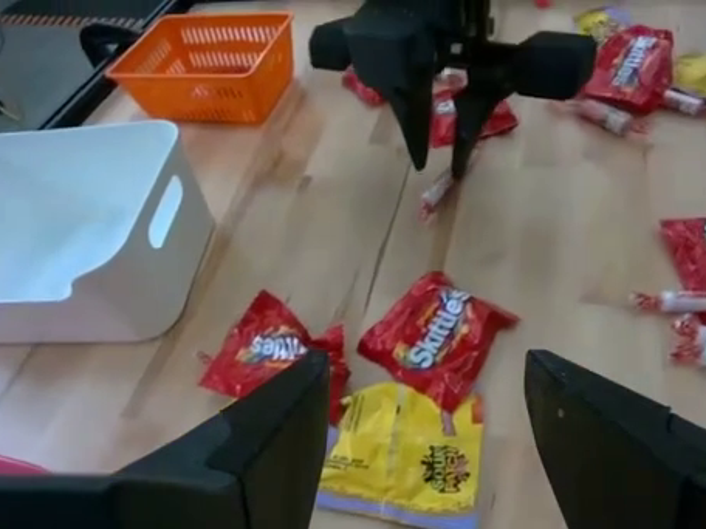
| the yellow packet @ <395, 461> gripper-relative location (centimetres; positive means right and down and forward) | [-0.5, +11.7, +11.2] |
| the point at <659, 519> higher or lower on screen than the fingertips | lower |
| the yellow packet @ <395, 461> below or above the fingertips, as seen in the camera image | below |
